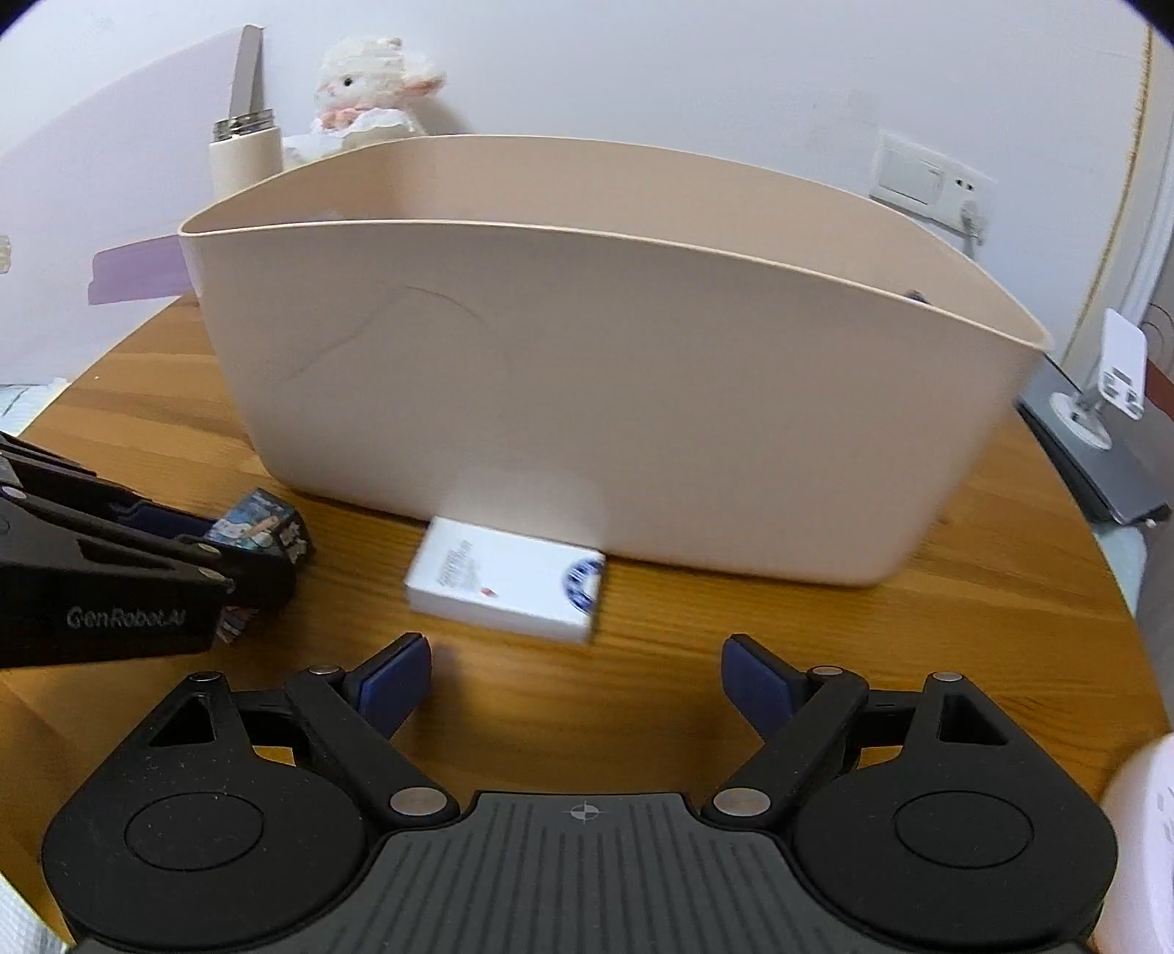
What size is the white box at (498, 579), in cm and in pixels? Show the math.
Physical size ≈ 6.0 cm
Edge pixels: (413, 561), (596, 600)
Apparent size = √((596 - 413)² + (600 - 561)²) = 187 px
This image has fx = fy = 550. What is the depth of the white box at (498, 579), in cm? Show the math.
Depth = focal length · physical size / apparent size = 550 · 6.0 / 187 = 17.6 cm
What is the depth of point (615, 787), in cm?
14.0
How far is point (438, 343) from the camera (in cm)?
13.2
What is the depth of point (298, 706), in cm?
7.5
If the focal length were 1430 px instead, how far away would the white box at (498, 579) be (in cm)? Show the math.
Depth = focal length · physical size / apparent size = 1430 · 6.0 / 187 = 45.9 cm
